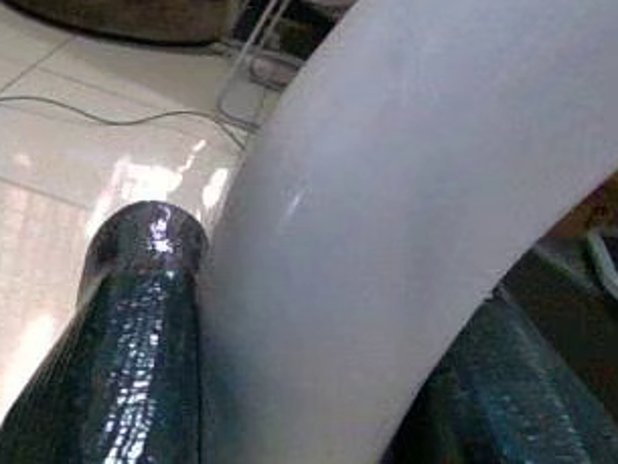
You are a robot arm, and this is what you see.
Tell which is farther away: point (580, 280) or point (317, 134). point (580, 280)
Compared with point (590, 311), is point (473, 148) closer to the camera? Yes.
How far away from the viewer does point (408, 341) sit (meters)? 0.064
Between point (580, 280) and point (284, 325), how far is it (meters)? 1.019
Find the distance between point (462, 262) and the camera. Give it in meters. 0.063
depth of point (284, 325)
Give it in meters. 0.064
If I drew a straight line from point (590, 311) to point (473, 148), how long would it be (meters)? 1.018
